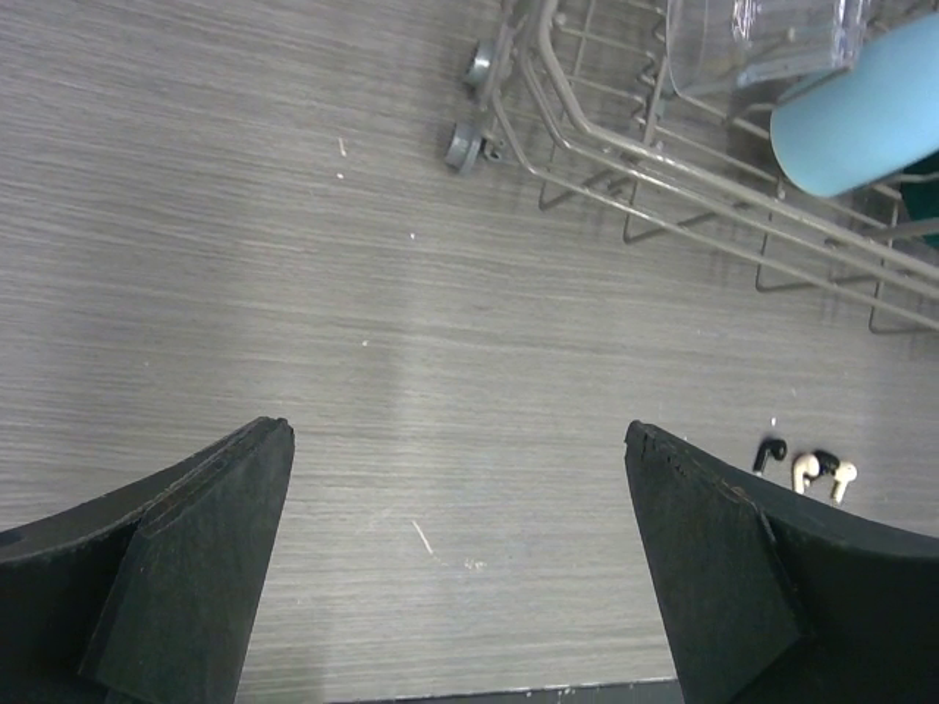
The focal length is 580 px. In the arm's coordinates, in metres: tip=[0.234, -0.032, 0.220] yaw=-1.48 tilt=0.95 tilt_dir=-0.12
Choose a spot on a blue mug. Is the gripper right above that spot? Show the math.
Blue mug: pixel (866, 123)
Going straight down, the gripper lands at: (365, 397)
Error right in the picture ~ 0.278 m
Error up in the picture ~ 0.162 m
Picture right, in the arm's axes = (cos(yaw), sin(yaw)) = (cos(-1.48), sin(-1.48)) = (0.091, -0.996)
Picture up, in the arm's axes = (-sin(yaw), cos(yaw)) = (0.996, 0.091)
Move = error right * picture right + error up * picture up = 0.278 * (0.091, -0.996) + 0.162 * (0.996, 0.091) = (0.187, -0.262) m
New position = tip + move = (0.234, -0.032) + (0.187, -0.262) = (0.421, -0.294) m
Distance to move = sqrt(0.187**2 + (-0.262)**2) = 0.322 m
Lined up (within 0.02 m)? 0.322 >= 0.02, so no
